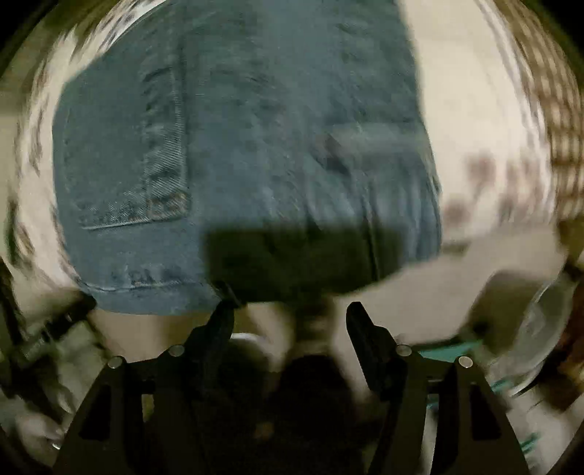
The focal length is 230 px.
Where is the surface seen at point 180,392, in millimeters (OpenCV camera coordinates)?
(-32, 41, 49)

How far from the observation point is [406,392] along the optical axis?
50 mm

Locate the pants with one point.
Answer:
(237, 145)

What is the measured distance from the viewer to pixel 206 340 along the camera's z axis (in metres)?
0.079

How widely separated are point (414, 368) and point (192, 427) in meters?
0.069

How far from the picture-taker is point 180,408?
0.142 ft

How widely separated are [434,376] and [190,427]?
7.9 centimetres

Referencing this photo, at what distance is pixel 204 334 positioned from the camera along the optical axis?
0.273 feet

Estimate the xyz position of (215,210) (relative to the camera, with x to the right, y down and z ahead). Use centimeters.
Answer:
(-3.3, -1.6, 9.2)

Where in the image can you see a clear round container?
(540, 329)

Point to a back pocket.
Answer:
(123, 160)

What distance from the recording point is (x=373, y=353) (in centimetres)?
7.3

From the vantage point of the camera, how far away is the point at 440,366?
0.206ft

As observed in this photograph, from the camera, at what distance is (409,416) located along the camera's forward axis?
4.1cm

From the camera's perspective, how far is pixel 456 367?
0.057 m
